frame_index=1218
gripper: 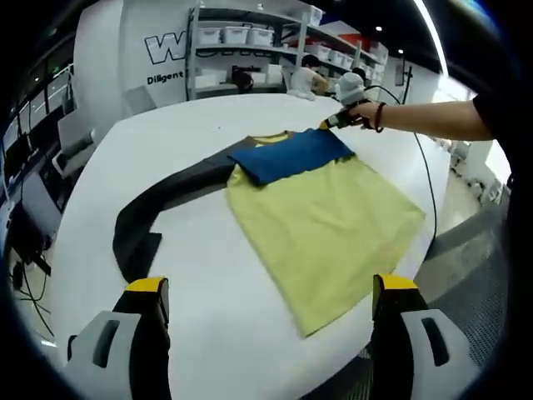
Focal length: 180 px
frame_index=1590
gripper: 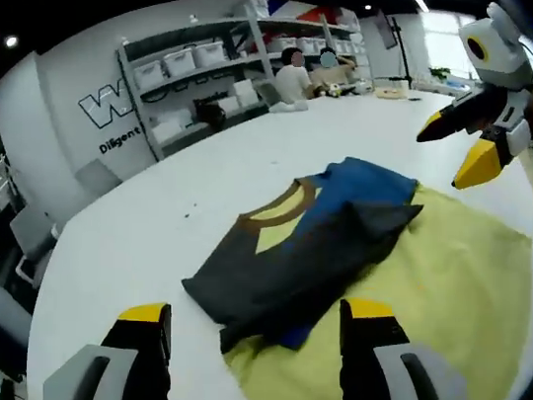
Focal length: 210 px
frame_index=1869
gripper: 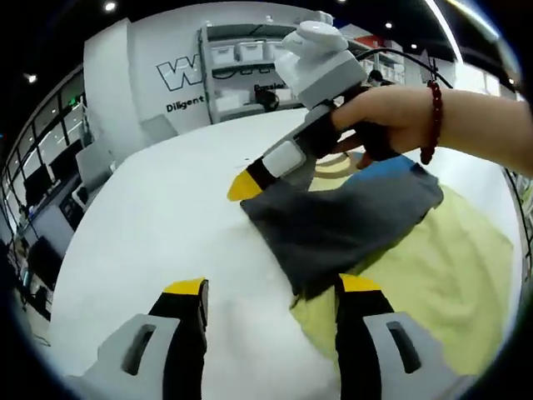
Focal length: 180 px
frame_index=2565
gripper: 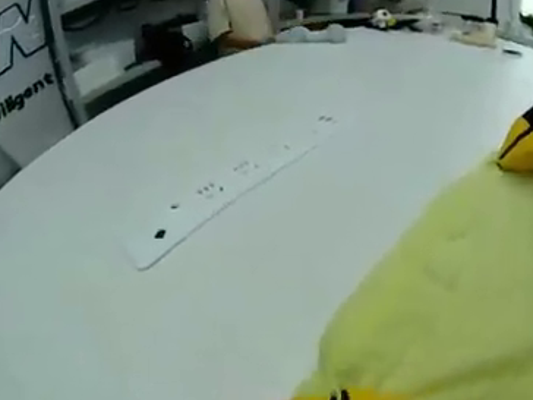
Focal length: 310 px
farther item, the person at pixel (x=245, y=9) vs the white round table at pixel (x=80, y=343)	person
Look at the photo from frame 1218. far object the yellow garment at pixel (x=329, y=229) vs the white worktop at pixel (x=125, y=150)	white worktop
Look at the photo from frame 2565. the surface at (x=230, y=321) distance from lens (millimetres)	166
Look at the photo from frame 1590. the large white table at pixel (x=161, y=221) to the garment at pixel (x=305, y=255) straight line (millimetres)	296
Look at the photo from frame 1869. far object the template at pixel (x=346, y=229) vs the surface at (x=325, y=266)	template at pixel (x=346, y=229)
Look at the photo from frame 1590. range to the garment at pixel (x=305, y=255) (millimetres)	216
